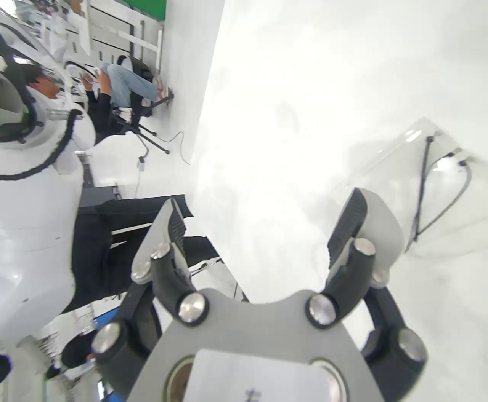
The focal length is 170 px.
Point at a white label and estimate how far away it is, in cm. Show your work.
Pixel: (221, 376)
Edges: (190, 375), (328, 375)
Span in pixels = 328 - 190 = 138 px
Physical span ≈ 3.6 cm
Depth = focal length × physical span / span in pixels = 170 × 3.6 / 138 = 4.4 cm
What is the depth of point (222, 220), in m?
0.38
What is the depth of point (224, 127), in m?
0.34
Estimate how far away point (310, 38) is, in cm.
21.1
